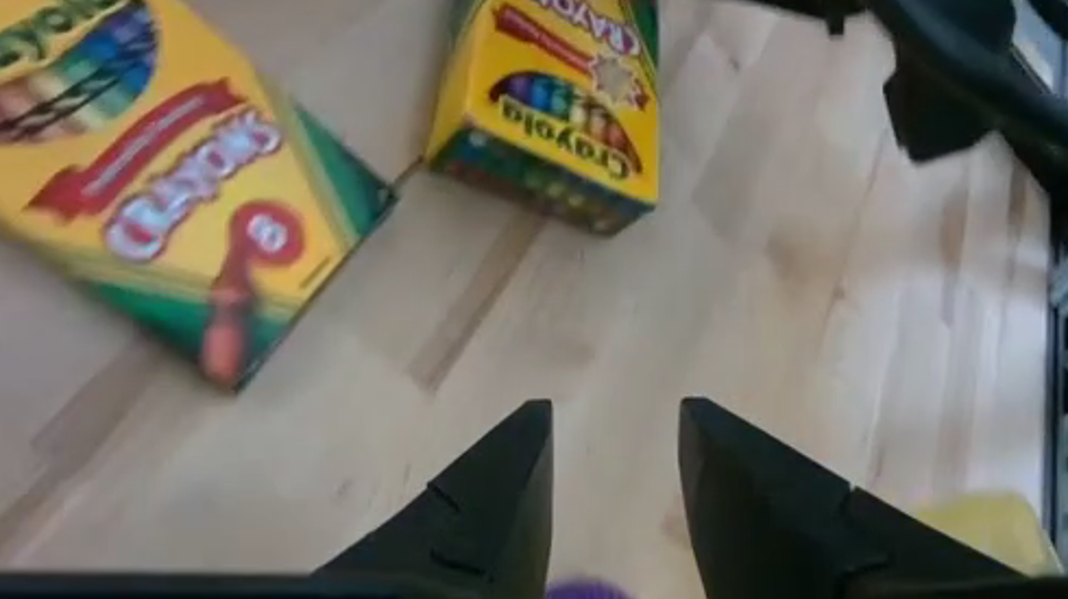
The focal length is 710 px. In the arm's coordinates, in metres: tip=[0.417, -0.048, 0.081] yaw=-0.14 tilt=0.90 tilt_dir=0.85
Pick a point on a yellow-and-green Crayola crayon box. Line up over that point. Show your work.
Yellow-and-green Crayola crayon box: at (68, 99)
Where the gripper would land: (387, 484)
Offset right in the image ≈ -0.087 m
Offset up in the image ≈ 0.077 m
Image right, in the arm's axes = (cos(yaw), sin(yaw)) = (cos(-0.14), sin(-0.14)) = (0.990, -0.140)
Image up, in the arm's axes = (-sin(yaw), cos(yaw)) = (0.140, 0.990)
Move = offset right · image right + offset up · image up = -0.087 · (0.990, -0.140) + 0.077 · (0.140, 0.990) = (-0.075, 0.088) m
New position = tip + move = (0.417, -0.048) + (-0.075, 0.088) = (0.342, 0.040) m
Distance to move = √((-0.075)² + 0.088²) = 0.116 m
Lined up before the move (within 0.02 m)? 0.116 ≥ 0.02, so no
